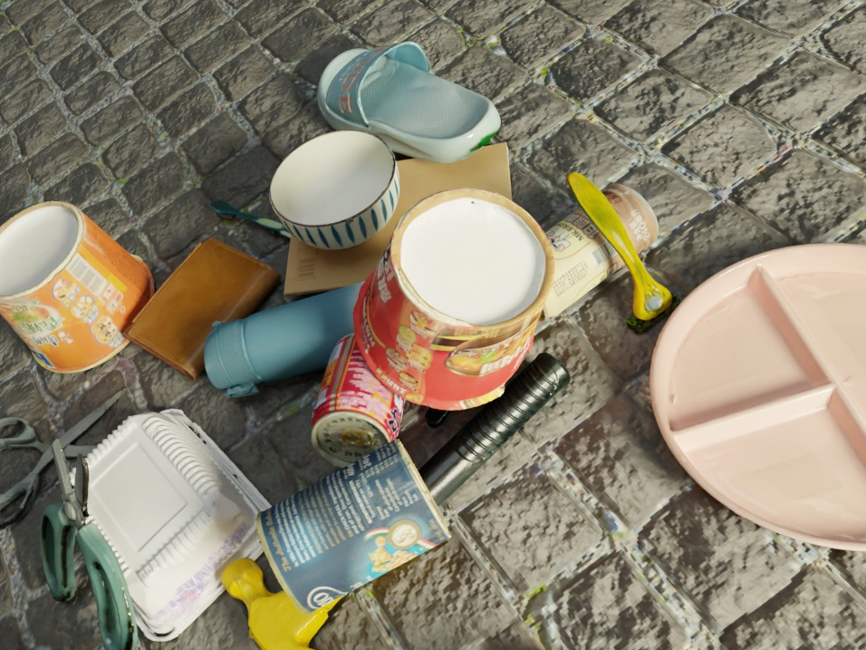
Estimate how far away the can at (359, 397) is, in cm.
64.0
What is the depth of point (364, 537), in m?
0.52
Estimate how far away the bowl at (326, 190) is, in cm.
75.3
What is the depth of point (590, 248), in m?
0.64
